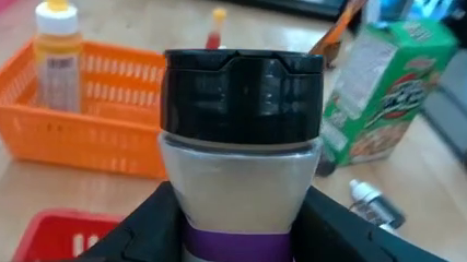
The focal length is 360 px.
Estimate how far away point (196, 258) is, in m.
0.084
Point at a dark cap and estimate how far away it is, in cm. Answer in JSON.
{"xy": [240, 94], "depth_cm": 7.3}
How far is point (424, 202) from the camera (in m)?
0.308
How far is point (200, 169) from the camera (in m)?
0.077
